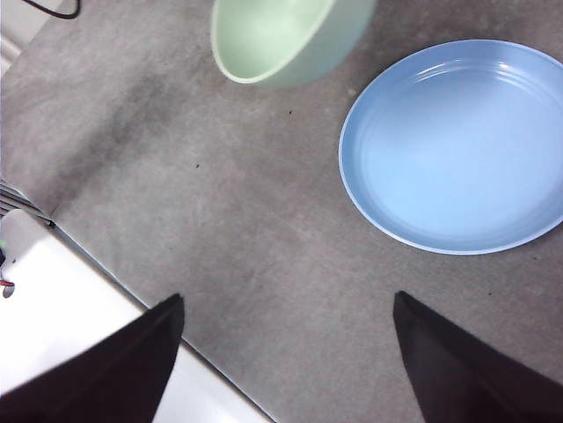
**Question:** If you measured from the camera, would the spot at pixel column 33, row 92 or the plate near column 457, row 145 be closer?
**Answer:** The plate near column 457, row 145

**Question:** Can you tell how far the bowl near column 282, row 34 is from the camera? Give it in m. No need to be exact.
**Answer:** About 0.37 metres

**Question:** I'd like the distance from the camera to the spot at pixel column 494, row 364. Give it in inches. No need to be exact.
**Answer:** About 3 inches

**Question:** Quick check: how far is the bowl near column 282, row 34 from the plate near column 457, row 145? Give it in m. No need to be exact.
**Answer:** About 0.19 metres

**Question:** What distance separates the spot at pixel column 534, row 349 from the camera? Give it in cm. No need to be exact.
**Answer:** About 28 centimetres

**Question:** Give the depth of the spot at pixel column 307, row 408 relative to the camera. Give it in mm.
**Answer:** About 318 millimetres

